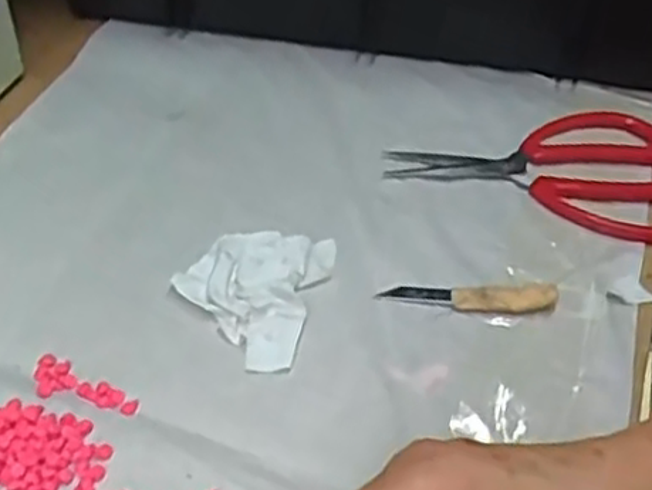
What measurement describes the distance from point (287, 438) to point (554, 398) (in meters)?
0.120

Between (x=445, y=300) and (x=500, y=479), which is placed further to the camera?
(x=445, y=300)

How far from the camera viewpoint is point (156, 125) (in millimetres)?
505

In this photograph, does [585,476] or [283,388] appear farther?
[283,388]

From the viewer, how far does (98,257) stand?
0.429 m

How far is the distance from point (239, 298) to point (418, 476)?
161 mm

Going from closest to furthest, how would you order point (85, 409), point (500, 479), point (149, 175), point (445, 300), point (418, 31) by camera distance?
point (500, 479) < point (85, 409) < point (445, 300) < point (149, 175) < point (418, 31)

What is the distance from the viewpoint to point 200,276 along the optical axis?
41.6 cm

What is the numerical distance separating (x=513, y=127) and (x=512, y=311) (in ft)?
0.513

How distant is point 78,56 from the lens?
547 mm

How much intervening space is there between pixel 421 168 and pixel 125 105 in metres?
0.185

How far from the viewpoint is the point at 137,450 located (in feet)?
1.165

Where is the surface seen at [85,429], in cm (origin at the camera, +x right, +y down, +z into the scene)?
(-10.1, 7.7, 35.9)

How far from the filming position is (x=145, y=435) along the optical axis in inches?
14.24

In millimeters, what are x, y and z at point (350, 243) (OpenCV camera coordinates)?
(12, -1, 433)

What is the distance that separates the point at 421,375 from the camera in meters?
0.386

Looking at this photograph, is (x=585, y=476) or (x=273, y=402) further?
(x=273, y=402)

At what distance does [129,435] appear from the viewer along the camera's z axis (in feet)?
1.183

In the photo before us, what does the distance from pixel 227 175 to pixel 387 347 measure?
144 millimetres

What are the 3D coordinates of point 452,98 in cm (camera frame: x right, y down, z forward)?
(8.0, -9.2, 53.4)

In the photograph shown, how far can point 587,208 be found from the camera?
1.513 feet

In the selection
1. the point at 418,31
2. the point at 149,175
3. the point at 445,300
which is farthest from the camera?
the point at 418,31

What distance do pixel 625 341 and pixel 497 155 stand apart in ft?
0.426
